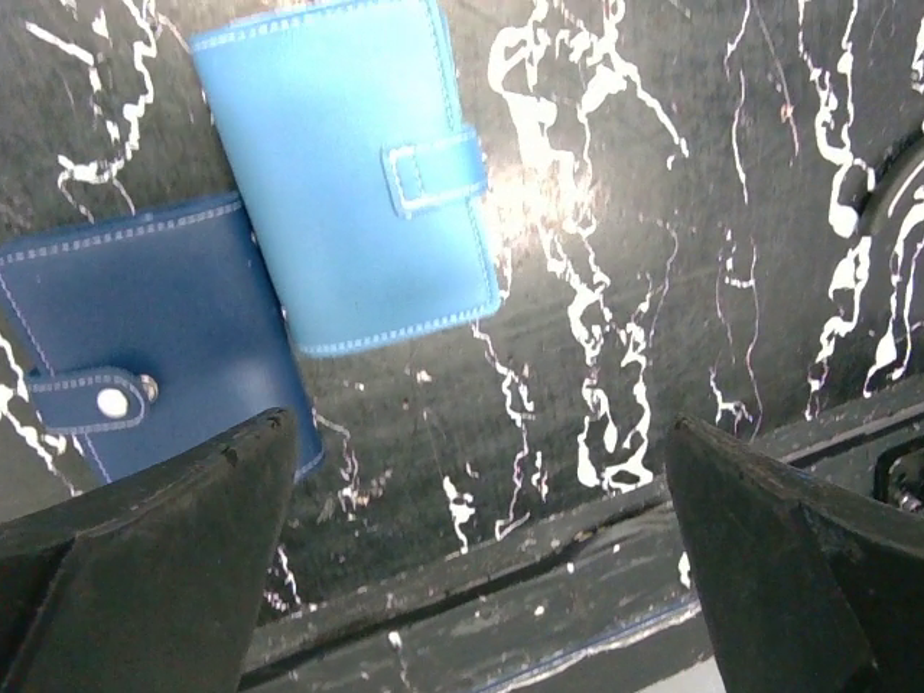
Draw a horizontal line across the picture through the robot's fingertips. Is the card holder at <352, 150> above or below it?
above
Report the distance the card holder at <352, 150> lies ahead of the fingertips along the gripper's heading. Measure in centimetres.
8.5 centimetres
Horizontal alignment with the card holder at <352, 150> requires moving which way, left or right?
left
